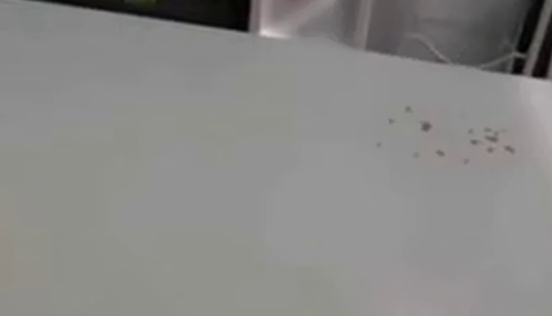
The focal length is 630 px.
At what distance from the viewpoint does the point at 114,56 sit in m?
0.583

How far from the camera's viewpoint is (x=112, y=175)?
0.418 metres

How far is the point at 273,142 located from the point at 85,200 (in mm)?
147

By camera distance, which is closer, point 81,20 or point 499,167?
point 499,167

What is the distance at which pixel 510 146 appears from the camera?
1.656 feet

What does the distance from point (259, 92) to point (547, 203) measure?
0.817 feet

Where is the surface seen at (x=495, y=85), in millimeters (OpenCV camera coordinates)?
(215, -71, 614)

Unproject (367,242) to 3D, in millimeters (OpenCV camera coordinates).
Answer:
(56, 52, 381)

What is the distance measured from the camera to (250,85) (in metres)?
0.558

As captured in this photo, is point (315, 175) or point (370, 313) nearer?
point (370, 313)

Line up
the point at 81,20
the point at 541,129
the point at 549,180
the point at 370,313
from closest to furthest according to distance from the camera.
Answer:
the point at 370,313 → the point at 549,180 → the point at 541,129 → the point at 81,20

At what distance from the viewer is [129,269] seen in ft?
1.122

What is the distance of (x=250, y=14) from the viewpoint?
67.01 inches

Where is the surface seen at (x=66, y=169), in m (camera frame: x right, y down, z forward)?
(-0.137, 0.008, 0.420)

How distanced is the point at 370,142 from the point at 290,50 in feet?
0.594

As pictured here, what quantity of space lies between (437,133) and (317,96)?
10.9 cm

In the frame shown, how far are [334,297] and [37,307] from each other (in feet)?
0.502

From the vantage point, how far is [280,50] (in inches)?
24.82

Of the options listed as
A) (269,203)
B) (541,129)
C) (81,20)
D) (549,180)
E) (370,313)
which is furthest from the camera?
(81,20)

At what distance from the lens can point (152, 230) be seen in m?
0.373

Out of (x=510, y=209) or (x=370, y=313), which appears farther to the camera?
(x=510, y=209)

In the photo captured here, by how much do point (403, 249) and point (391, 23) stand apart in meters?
1.531

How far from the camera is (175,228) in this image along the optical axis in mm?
375
